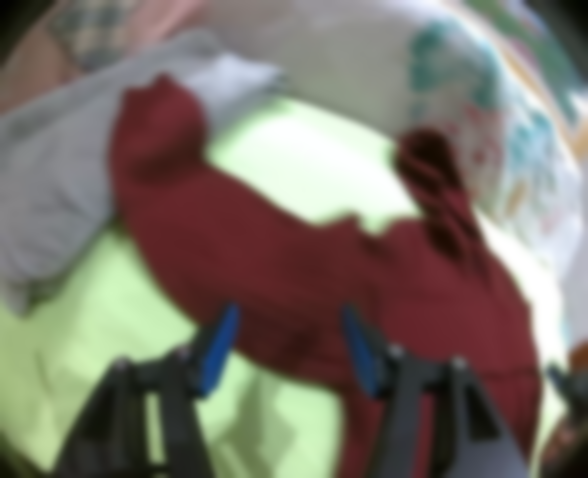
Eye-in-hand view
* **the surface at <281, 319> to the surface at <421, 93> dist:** 16.9 inches.
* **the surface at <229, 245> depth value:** 6.9 inches.
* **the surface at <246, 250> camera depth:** 6.9 inches.
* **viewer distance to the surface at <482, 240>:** 11.1 inches.
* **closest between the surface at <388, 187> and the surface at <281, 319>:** The surface at <281, 319>.
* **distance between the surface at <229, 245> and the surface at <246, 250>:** 0.6 inches.
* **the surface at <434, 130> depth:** 11.5 inches.
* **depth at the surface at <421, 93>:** 11.3 inches.
